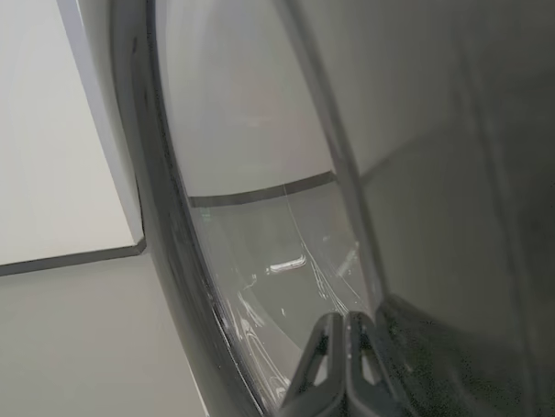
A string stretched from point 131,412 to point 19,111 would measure 978mm.
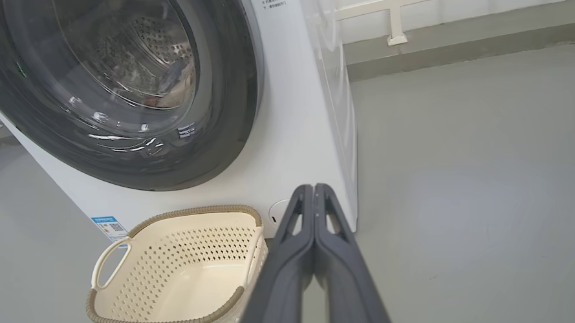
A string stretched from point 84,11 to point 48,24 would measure 66mm.
